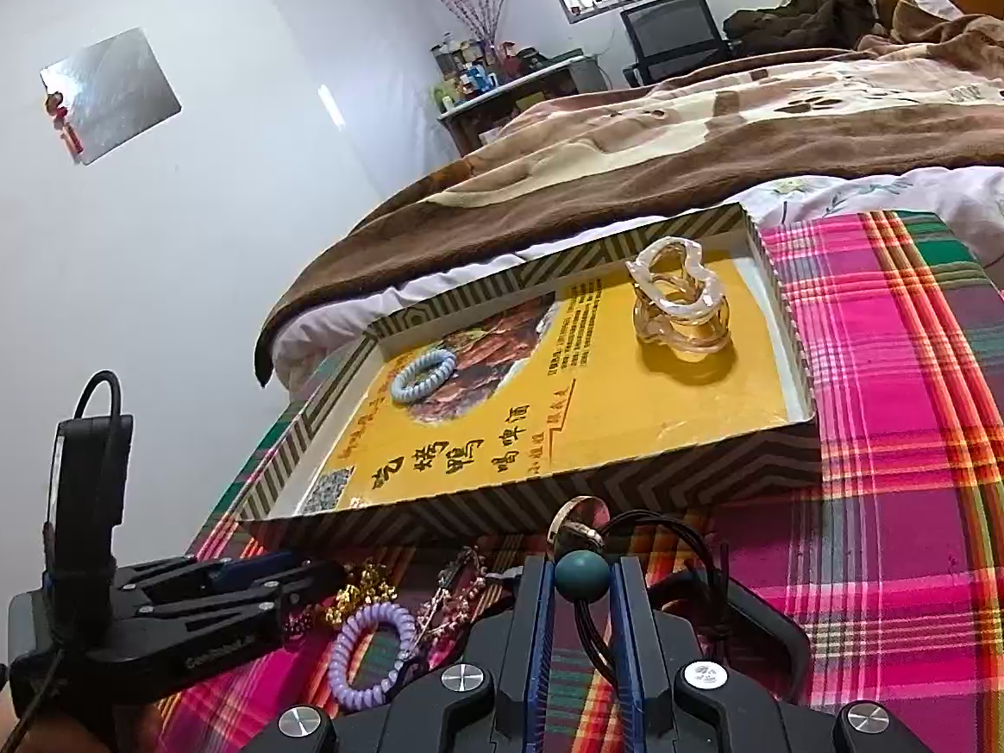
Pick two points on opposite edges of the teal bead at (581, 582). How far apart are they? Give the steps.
True span ≈ 1.3 cm
Edges: (581, 549), (581, 603)
Apparent span = 603 - 549 = 54 px
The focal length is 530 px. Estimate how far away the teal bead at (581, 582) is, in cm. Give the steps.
Distance from the camera = focal length * true span / apparent span = 530 * 1.3 / 54 = 12.8 cm
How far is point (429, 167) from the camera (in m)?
2.151
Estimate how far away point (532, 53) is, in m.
2.160
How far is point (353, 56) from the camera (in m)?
1.697
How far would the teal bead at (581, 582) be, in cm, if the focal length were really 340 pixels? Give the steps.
Distance from the camera = focal length * true span / apparent span = 340 * 1.3 / 54 = 8.2 cm
